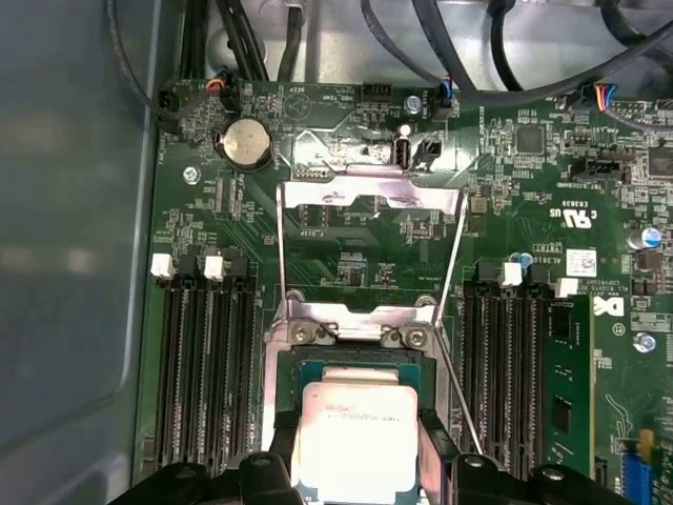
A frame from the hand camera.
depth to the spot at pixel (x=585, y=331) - 5.7 inches
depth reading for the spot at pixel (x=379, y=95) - 7.1 inches
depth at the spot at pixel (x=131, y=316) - 6.6 inches
